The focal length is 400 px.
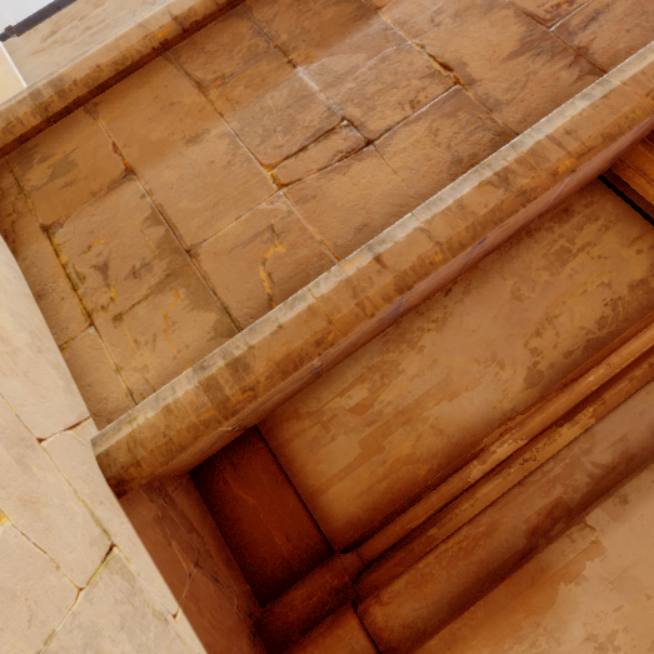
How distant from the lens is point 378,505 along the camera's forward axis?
2.71 meters

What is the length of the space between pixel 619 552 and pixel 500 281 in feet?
5.68

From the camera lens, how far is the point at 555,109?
2.40 m

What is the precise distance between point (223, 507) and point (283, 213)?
2001 millimetres

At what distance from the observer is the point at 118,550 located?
177 centimetres

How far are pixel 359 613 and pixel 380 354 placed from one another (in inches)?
61.1

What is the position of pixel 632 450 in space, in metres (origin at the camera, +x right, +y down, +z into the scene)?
(1.72, 0.69, 2.34)

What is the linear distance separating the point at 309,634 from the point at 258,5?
4.13 meters

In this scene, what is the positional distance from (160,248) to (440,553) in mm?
2427

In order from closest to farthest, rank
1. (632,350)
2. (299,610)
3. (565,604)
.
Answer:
(565,604) → (299,610) → (632,350)

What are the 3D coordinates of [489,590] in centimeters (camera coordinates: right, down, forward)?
(86, 140, 221)

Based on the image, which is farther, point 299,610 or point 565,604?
point 299,610

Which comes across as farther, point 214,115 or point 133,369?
point 214,115

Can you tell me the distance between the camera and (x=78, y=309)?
2365mm

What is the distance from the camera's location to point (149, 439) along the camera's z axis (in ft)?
6.59

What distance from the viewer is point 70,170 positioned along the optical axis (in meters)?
2.62

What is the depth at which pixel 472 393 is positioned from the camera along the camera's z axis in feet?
9.29

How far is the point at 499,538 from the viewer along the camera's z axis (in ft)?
7.53

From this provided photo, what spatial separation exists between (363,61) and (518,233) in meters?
1.65

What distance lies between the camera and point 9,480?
148 cm

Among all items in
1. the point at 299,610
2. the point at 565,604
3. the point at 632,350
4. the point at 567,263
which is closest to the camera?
the point at 565,604

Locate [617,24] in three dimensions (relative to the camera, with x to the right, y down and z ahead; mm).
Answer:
(1811, -1898, 2504)
